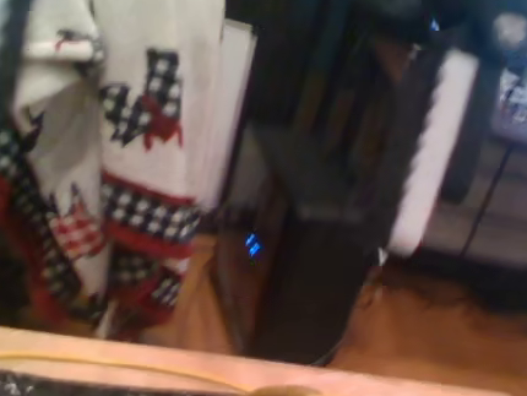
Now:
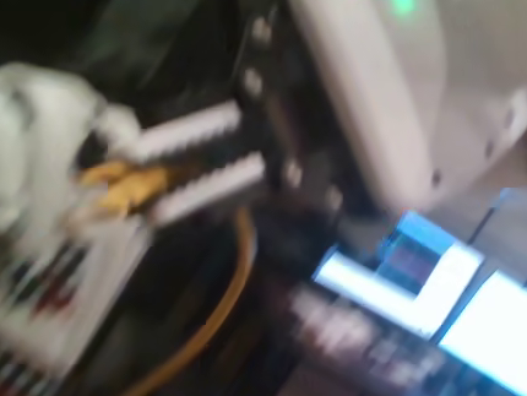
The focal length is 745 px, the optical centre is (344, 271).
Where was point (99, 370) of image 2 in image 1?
[241, 188]
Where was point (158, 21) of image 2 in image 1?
out of view
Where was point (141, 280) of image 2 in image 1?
[256, 88]
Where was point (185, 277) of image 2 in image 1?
[298, 74]
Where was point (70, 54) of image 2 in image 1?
out of view
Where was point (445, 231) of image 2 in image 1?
out of view
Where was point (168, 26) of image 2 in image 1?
out of view
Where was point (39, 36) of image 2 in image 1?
out of view
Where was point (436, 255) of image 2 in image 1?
out of view
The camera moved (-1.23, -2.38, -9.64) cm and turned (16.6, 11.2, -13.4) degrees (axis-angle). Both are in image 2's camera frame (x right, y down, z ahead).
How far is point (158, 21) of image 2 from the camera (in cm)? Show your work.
In image 1: out of view, so can't triangulate
Estimated depth: about 272.8 cm
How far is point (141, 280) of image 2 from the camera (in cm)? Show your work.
In image 1: (256, 88)
Lens distortion: small
Without the rotation = (256, 88) rotated by (-16.6, -11.2, 13.4) degrees = (129, 271)
Disparity in x = 129 - 141 = -12 px
Pixels from centre = 129 - 344 = -215 px
Depth = (focal length * move right - pixels from centre * move ahead) / disparity = (745 * (-1.23) - (-215) * (-9.64)) / (-12) = (-916.35 - 2072.6) / (-12) = -2988.95 / (-12) = 249.1 cm
